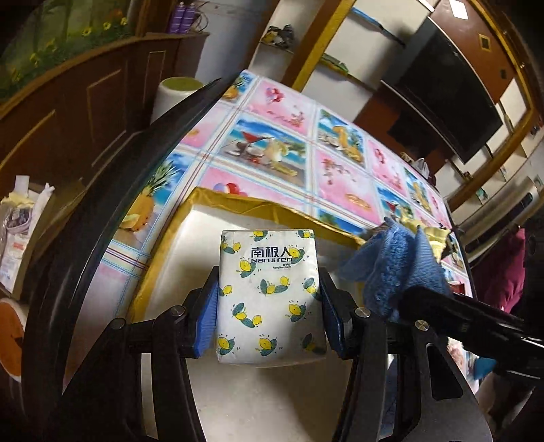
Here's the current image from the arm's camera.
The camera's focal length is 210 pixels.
Input: Checking: how far is the spot at pixel (247, 107) from my camera right now? Answer in a sentence.
Output: Relative to the camera, the spot at pixel (247, 107) sits at a depth of 335 mm.
Input: Tell me: the spot at pixel (310, 84) or the spot at pixel (266, 140), which is nearer the camera? Answer in a sentence.
Output: Out of the spot at pixel (310, 84) and the spot at pixel (266, 140), closest to the camera is the spot at pixel (266, 140).
Input: Say how far the spot at pixel (266, 140) is from the spot at pixel (138, 70). Answer in a sentence.
Output: The segment joining the spot at pixel (266, 140) and the spot at pixel (138, 70) has a length of 1044 mm.
Input: So how far away from us is the spot at pixel (410, 133) in this picture? Answer in a sentence.
Output: In this image, the depth of the spot at pixel (410, 133) is roughly 1341 mm.
Input: Estimate how far from the lens the spot at pixel (138, 70) is. Answer in a sentence.
Output: From where the picture was taken, the spot at pixel (138, 70) is about 720 mm away.
Input: does the spot at pixel (262, 381) sit closer to the lens than the spot at pixel (345, 367) does
True or false?
Output: true
Input: What's the spatial distance between the spot at pixel (410, 133) and the spot at pixel (247, 107)? Answer in a sentence.
Output: Going straight from the spot at pixel (410, 133) to the spot at pixel (247, 107) covers 1661 mm.
